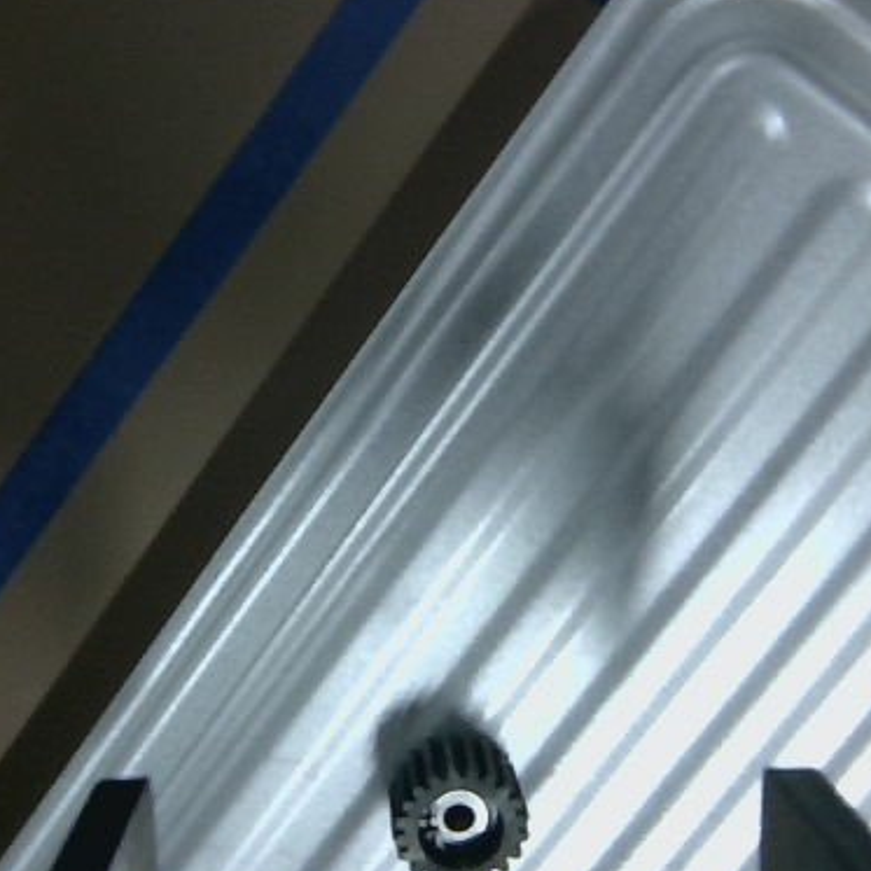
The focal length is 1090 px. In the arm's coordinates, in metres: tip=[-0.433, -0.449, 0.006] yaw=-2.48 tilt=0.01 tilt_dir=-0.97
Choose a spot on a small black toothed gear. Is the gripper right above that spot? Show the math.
Small black toothed gear: at (456, 799)
Spot straight below the gripper: (449, 793)
Error right in the image ~ 0.001 m
Error up in the image ~ -0.002 m
Image right, in the arm's axes = (cos(yaw), sin(yaw)) = (cos(-2.48), sin(-2.48)) = (-0.789, -0.614)
Image up, in the arm's axes = (-sin(yaw), cos(yaw)) = (0.614, -0.789)
Move = error right * image right + error up * image up = 0.001 * (-0.789, -0.614) + (-0.002) * (0.614, -0.789) = (-0.002, 0.001) m
Goal = tip + move = (-0.433, -0.449) + (-0.002, 0.001) = (-0.435, -0.448) m
Length of the move = sqrt((-0.002)**2 + 0.001**2) = 0.002 m
Lined up (within 0.02 m)? 0.002 < 0.02, so yes
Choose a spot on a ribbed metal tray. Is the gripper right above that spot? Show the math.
Ribbed metal tray: at (706, 479)
Spot straight below the gripper: (449, 793)
Error right in the image ~ 0.041 m
Error up in the image ~ 0.046 m
Image right, in the arm's axes = (cos(yaw), sin(yaw)) = (cos(-2.48), sin(-2.48)) = (-0.789, -0.614)
Image up, in the arm's axes = (-sin(yaw), cos(yaw)) = (0.614, -0.789)
Move = error right * image right + error up * image up = 0.041 * (-0.789, -0.614) + 0.046 * (0.614, -0.789) = (-0.004, -0.061) m
Goal = tip + move = (-0.433, -0.449) + (-0.004, -0.061) = (-0.437, -0.510) m
Length of the move = sqrt((-0.004)**2 + (-0.061)**2) = 0.061 m
Lined up (within 0.02 m)? 0.061 >= 0.02, so no
